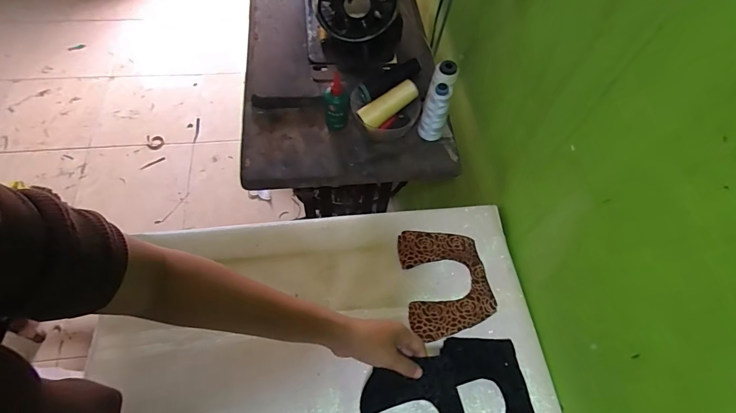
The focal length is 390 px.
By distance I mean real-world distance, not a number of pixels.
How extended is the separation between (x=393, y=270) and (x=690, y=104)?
39.4cm

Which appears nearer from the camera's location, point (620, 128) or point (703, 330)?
point (703, 330)

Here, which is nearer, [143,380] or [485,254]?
[143,380]

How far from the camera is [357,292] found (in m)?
0.563

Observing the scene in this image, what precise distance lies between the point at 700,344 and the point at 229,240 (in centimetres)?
54.6

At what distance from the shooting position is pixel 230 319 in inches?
15.71

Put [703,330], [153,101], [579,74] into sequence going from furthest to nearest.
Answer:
[153,101]
[579,74]
[703,330]

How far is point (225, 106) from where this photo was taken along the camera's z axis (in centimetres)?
169.3

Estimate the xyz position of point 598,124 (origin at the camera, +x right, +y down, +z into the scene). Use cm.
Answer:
(24.6, -8.8, 41.3)

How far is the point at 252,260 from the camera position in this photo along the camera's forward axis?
571 mm

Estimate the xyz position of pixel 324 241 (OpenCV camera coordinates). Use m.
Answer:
(-0.068, 0.054, 0.595)

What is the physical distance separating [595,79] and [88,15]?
2354 mm

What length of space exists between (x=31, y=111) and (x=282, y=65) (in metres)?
1.448

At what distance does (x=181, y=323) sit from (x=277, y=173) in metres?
0.325

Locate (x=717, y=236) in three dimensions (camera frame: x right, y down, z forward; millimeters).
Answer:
(263, 23, 291)

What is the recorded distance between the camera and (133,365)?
503mm

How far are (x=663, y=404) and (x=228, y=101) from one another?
1734 millimetres

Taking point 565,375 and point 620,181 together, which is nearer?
point 620,181

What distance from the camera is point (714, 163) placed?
290 millimetres

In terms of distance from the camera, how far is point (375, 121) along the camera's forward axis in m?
0.684

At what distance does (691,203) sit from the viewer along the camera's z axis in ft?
1.010

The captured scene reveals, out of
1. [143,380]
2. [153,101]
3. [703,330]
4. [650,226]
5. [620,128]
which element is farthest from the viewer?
[153,101]

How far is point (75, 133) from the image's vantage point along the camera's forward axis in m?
1.547
